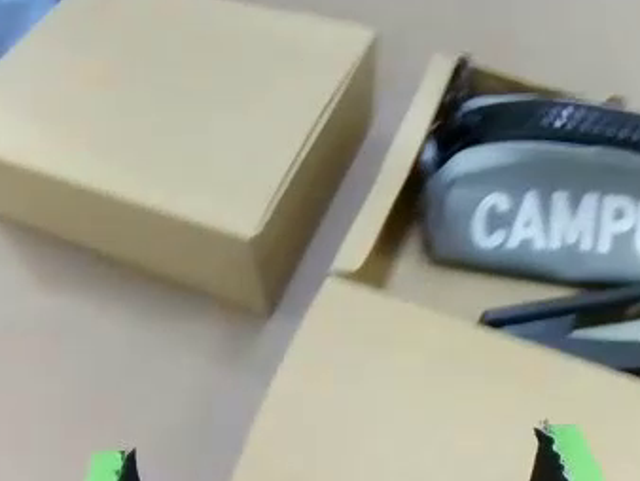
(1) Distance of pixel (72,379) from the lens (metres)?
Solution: 0.402 m, roughly.
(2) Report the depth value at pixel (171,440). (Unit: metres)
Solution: Somewhere near 0.380 m.
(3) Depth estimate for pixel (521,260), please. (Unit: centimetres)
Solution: Depth: 41.7 cm.
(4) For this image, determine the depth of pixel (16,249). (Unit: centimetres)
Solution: The camera is 45.8 cm from pixel (16,249).
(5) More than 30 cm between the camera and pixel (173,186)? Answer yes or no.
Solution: yes
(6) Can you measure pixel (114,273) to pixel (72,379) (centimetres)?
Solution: My estimate is 7.8 cm.
